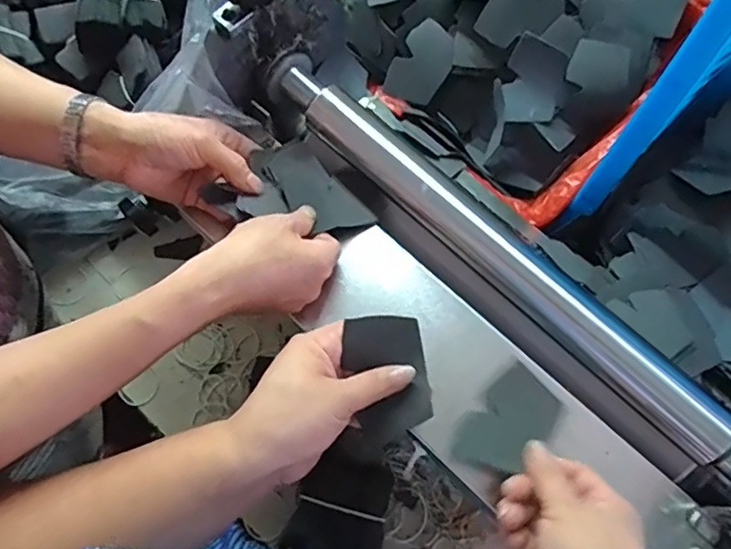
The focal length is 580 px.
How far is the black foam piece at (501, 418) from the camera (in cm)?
41.7
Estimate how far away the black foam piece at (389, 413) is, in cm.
37.3
